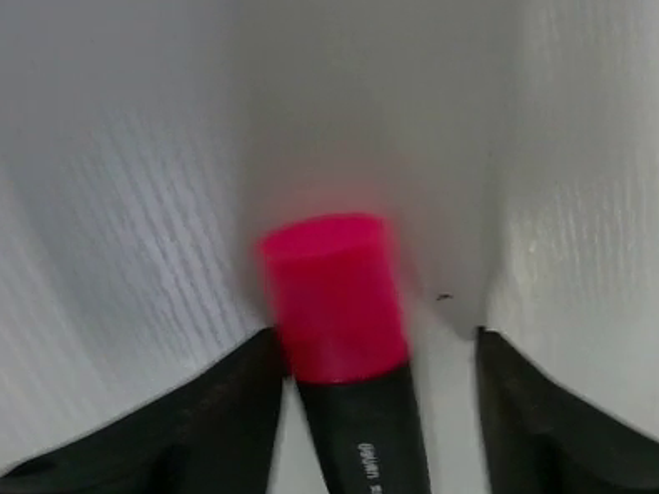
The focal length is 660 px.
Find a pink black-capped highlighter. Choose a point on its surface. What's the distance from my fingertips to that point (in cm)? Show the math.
Where the fingertips would meet: pixel (377, 342), depth ~ 14.9 cm
Pink black-capped highlighter: pixel (327, 269), depth ~ 12.8 cm
Ahead = object depth - fingertip depth = 12.8 - 14.9 = -2.1 cm
Right of the fingertips ~ -0.9 cm
Down from the fingertips ~ -1.7 cm
Straight-line distance = sqrt(ahead**2 + right**2 + down**2) = sqrt((-2.1)**2 + (-0.9)**2 + (-1.7)**2) = 2.8 cm
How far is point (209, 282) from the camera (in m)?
0.14
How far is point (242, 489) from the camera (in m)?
0.11
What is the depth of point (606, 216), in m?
0.14
